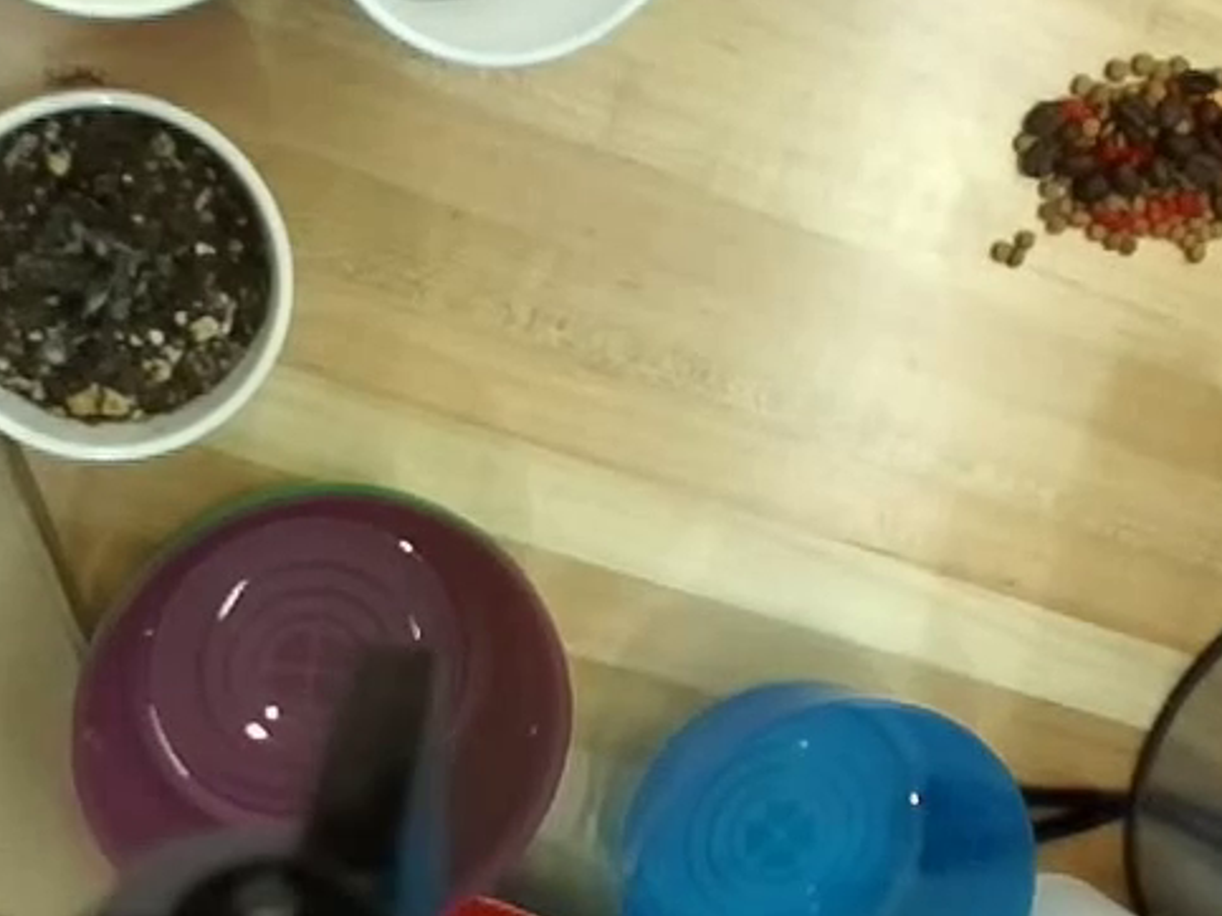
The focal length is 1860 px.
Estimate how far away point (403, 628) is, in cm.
49.0
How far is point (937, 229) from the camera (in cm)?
50.9
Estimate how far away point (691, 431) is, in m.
0.506
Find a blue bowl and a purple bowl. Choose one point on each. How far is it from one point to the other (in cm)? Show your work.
Blue bowl: at (826, 836), depth ≈ 55.3 cm
Purple bowl: at (342, 570), depth ≈ 48.1 cm
Difference in the image plane ≈ 15.6 cm
Depth difference = 55.3 − 48.1 = 7.2 cm
Distance = √(difference in the image plane² + depth difference²) = √(15.6² + 7.2²) = 17.2 cm
